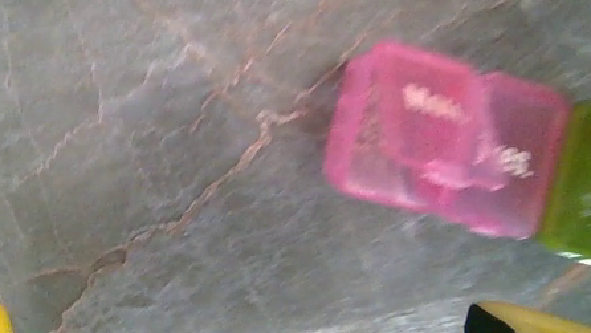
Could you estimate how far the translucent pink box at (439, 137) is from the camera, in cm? Approximately 13.0 centimeters.
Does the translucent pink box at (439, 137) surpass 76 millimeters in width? No.
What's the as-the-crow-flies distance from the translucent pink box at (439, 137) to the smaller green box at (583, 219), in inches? Around 1.7 inches.
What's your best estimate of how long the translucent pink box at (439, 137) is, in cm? My estimate is 5.8 centimeters.
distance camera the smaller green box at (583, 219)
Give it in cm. That's 13.1 centimeters.
